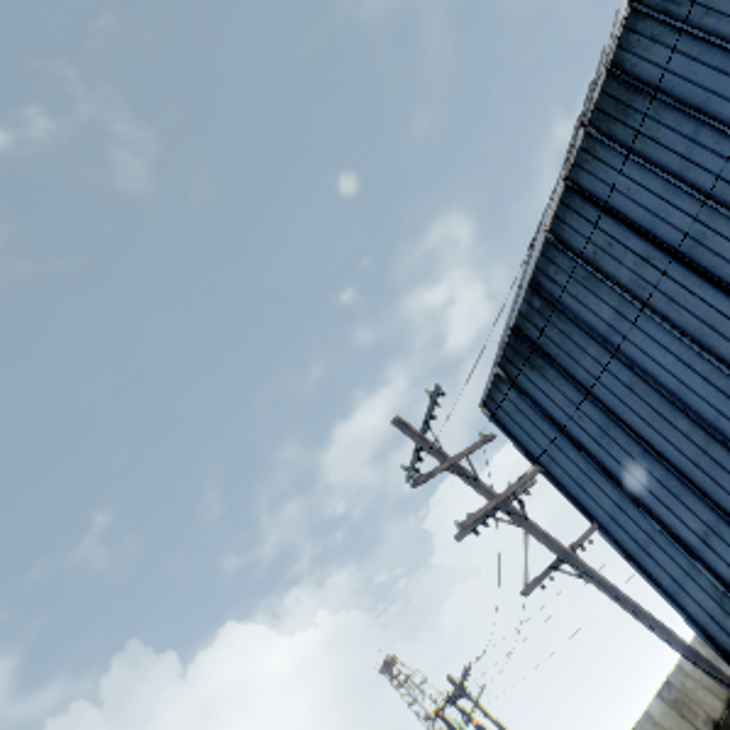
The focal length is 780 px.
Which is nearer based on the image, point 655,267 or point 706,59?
point 706,59

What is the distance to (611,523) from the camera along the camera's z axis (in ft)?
62.6

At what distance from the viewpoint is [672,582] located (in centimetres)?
1779

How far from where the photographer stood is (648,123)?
1615 centimetres

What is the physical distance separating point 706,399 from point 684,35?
773cm

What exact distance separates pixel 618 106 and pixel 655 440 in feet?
25.4

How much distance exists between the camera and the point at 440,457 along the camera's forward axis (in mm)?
14033

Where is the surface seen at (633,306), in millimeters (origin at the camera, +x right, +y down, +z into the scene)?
(6428, -1376, 17357)

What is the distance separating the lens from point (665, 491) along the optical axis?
1751 centimetres

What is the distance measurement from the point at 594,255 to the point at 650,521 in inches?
253

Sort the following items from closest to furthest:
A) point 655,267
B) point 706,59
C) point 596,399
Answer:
point 706,59 → point 655,267 → point 596,399

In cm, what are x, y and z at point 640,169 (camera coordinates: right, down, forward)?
(636, -439, 1653)

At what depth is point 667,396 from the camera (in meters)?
17.0

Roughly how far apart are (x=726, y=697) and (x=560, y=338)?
89.4ft

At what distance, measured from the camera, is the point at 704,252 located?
15.5 m

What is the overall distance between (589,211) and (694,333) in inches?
156

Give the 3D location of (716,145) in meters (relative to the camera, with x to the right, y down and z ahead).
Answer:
(7.36, -4.52, 14.86)

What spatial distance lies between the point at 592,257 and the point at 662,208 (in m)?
2.34

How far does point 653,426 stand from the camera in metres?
17.5

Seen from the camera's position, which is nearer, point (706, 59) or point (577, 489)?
point (706, 59)

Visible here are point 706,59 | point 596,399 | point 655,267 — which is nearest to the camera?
point 706,59

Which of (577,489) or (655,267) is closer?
(655,267)

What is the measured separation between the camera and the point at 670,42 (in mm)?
15345
